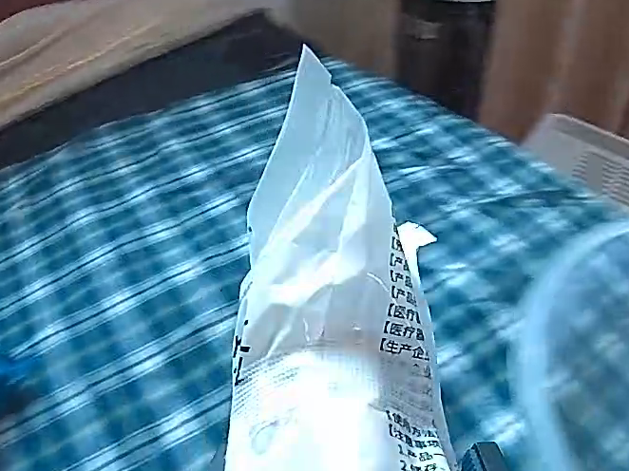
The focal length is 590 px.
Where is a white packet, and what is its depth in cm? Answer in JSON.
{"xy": [335, 399], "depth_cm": 9.2}
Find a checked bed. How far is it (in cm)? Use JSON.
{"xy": [55, 247], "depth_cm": 30.3}
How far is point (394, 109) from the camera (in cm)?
40.5
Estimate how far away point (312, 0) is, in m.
0.631
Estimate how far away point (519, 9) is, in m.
0.794
